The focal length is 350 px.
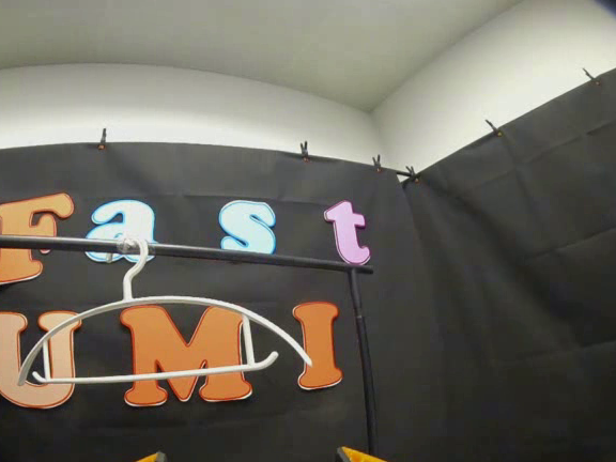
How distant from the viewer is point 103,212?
3.077ft

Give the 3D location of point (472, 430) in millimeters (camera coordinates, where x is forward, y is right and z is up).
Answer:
(1062, 728, -849)

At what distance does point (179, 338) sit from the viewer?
2.948 ft

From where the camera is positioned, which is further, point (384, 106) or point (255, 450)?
point (384, 106)

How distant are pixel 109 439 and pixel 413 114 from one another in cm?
265.2

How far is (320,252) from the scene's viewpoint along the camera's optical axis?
128.3 cm

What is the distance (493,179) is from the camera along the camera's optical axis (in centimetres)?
129.7

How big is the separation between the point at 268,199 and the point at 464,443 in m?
1.378

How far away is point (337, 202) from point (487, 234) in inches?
25.43

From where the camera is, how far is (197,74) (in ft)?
6.605

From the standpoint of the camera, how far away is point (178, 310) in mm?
925

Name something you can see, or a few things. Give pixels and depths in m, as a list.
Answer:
- black rail (81, 246): 0.361 m

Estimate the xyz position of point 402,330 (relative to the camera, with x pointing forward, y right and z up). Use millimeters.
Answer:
(1290, 394, -434)

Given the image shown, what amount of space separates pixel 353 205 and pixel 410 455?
47.13 inches

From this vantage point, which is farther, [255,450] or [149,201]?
[149,201]

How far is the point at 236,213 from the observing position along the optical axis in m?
1.174

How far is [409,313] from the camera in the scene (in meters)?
1.344

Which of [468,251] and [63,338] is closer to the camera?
[63,338]
